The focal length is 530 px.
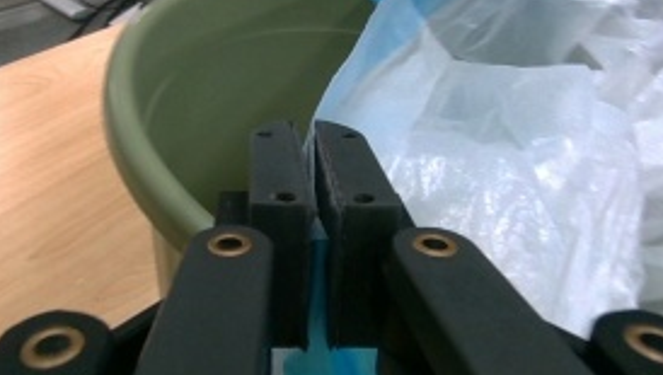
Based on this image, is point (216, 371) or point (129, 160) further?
point (129, 160)

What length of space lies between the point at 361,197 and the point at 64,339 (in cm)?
4.9

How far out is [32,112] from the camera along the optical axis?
424mm

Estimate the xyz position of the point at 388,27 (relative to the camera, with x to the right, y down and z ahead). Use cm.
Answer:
(1.9, -5.4, 17.9)

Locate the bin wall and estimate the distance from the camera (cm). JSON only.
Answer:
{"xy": [170, 134], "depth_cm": 22.3}

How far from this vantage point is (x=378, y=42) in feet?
0.580

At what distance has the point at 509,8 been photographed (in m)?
0.188

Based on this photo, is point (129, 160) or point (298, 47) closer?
point (129, 160)

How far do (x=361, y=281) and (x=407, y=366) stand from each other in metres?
0.016

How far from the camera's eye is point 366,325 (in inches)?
3.50

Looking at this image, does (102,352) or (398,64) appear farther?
(398,64)

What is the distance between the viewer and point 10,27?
160.3cm

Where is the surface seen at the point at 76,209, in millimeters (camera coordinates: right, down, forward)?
(-184, 16, 360)

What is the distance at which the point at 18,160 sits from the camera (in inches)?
14.98

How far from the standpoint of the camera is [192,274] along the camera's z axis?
0.215 feet

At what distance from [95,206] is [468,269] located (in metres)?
0.352

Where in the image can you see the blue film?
[315, 291]

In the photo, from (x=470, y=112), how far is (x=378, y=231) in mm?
95

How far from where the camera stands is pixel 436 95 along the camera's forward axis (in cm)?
17.1
